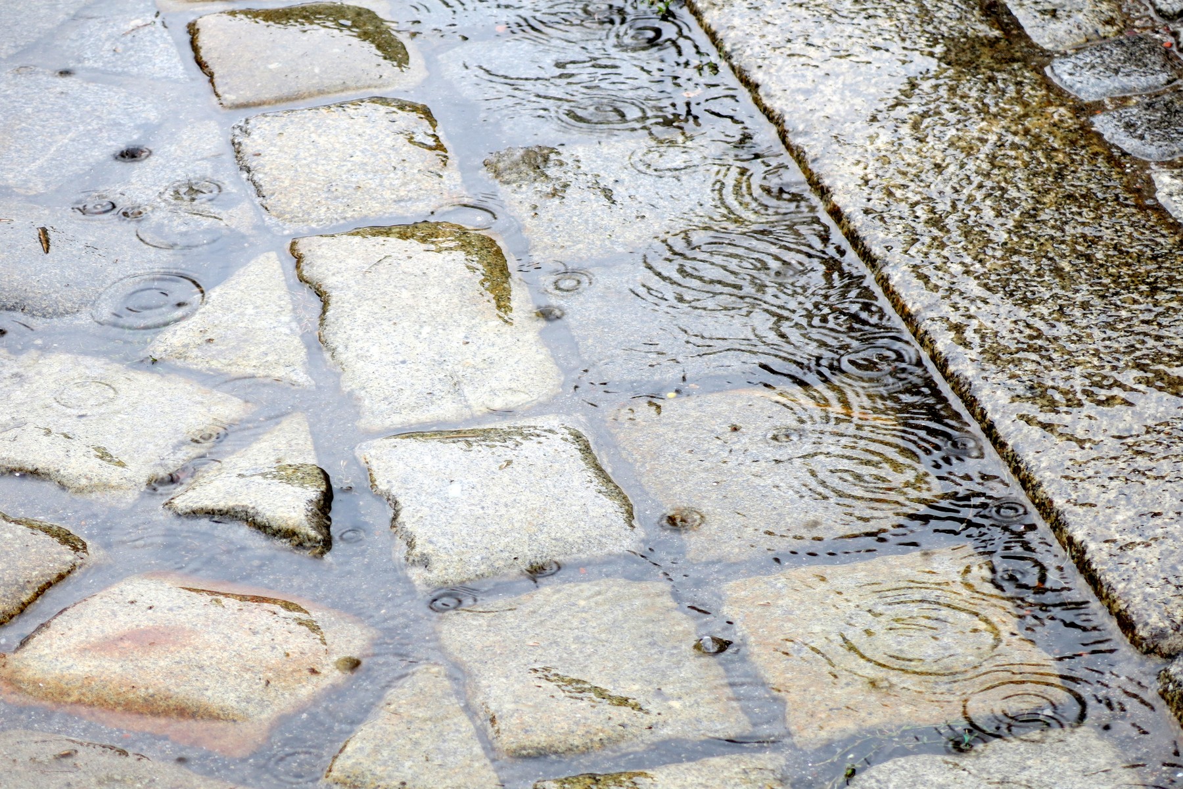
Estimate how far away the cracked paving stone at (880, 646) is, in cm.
245.3
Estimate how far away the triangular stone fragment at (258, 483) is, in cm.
253.3
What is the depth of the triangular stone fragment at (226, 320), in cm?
265.1
